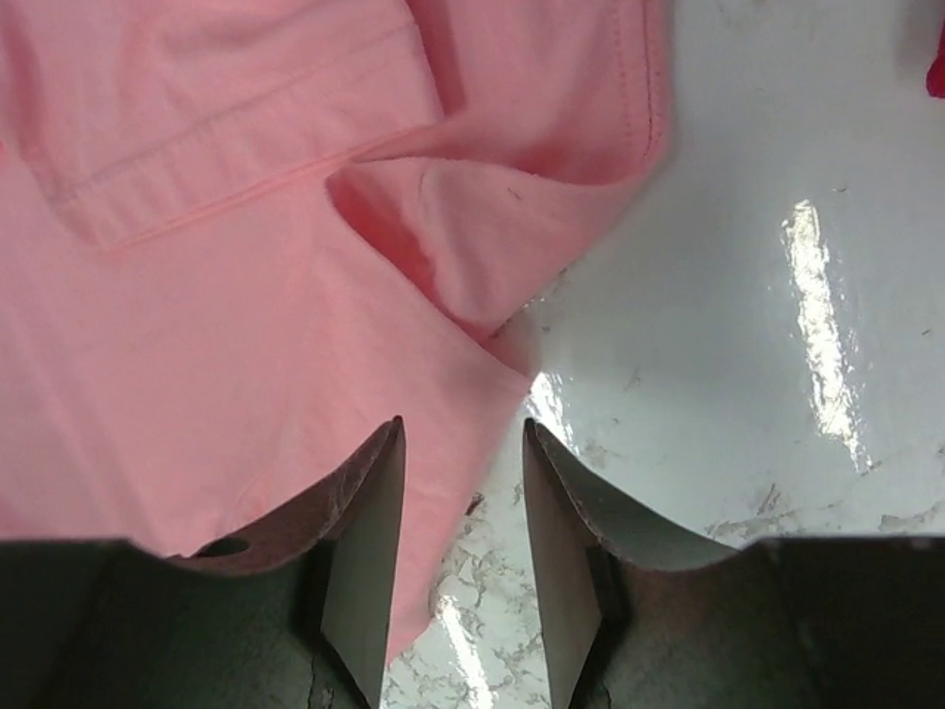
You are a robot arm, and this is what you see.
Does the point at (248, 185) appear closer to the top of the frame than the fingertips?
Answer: Yes.
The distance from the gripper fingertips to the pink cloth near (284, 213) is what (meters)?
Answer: 0.097 m.
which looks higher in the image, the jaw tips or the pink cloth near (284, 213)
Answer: The pink cloth near (284, 213).
